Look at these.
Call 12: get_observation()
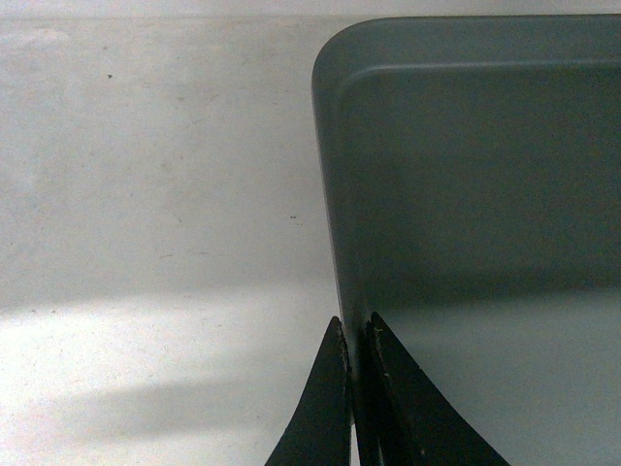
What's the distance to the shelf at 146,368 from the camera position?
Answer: 0.162 m
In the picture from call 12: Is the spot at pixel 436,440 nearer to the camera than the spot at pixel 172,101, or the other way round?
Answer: The spot at pixel 436,440
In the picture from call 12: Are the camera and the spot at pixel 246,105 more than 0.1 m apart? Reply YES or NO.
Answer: YES
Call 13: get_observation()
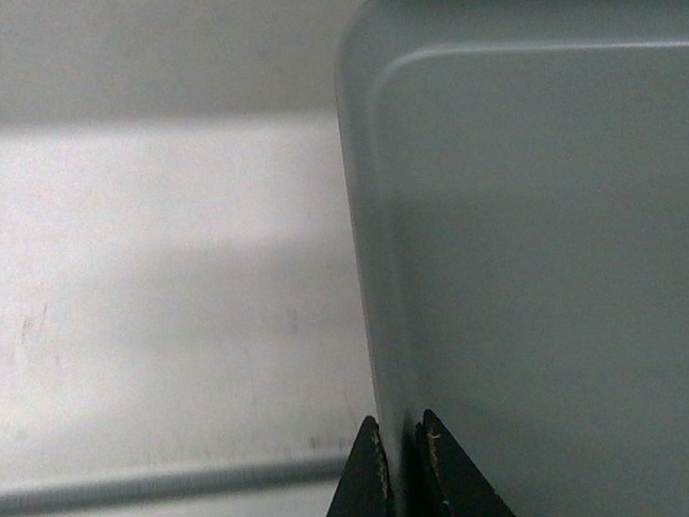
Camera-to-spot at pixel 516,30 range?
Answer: 0.157 m
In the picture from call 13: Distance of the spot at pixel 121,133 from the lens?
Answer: 0.233 m
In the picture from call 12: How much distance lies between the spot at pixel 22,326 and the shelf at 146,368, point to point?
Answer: 0.058 m
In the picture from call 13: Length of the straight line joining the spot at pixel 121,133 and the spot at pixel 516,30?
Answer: 0.154 m
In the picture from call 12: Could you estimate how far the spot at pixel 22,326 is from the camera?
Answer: 0.168 m
